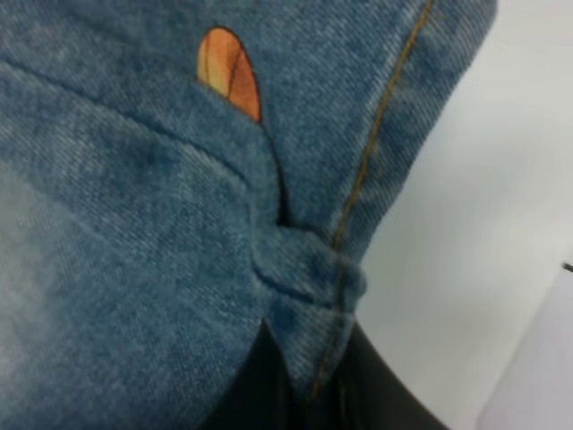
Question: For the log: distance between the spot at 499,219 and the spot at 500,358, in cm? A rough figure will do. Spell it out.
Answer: ten centimetres

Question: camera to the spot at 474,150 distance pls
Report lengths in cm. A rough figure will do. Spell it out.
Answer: twenty-nine centimetres

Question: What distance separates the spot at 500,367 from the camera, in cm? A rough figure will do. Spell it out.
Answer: thirty-six centimetres

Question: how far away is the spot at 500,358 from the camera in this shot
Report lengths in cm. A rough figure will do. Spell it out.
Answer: thirty-six centimetres

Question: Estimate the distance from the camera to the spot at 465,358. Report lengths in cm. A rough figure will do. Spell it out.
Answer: thirty-four centimetres

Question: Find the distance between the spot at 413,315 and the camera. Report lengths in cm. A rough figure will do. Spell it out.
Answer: thirty-two centimetres

